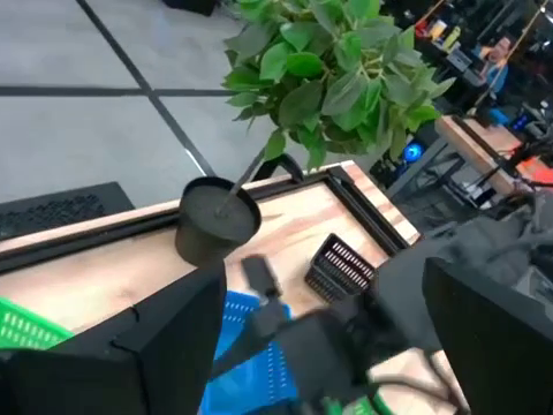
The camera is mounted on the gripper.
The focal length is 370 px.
what's the in-plane offset to the blue basket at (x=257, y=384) from the tool tip's line
=> Left by 2.1 inches, down by 12.6 inches.
how much further does the gripper need to advance to be level with the blue basket
=> 11.0 inches.
